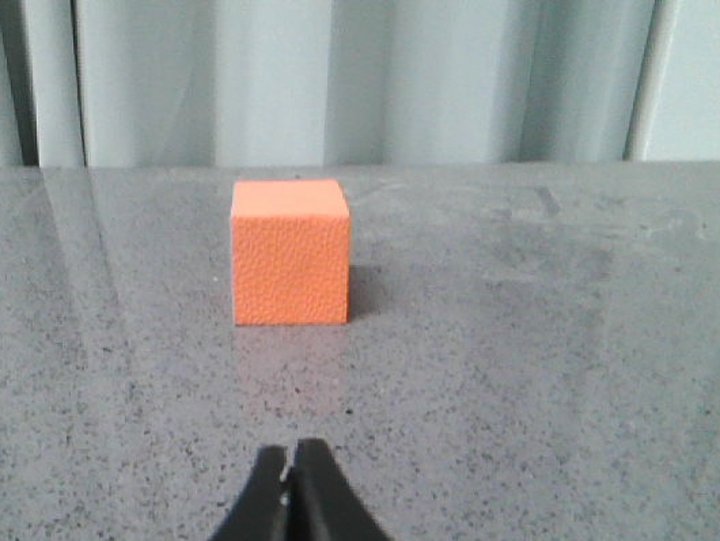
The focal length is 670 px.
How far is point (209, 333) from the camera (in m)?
0.343
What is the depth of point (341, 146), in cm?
65.5
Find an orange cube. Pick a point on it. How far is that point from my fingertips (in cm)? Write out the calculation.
Where the fingertips would meet: at (307, 494), depth ≈ 11.7 cm
Orange cube: at (290, 224), depth ≈ 32.7 cm
Forward = object depth − fingertip depth = 32.7 − 11.7 = 21.0 cm
Right of the fingertips ≈ -0.3 cm
Down from the fingertips ≈ -7.4 cm
Total distance = √(forward² + right² + down²) = √(21.0² + (-0.3)² + (-7.4)²) = 22.3 cm
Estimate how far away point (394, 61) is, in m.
0.628
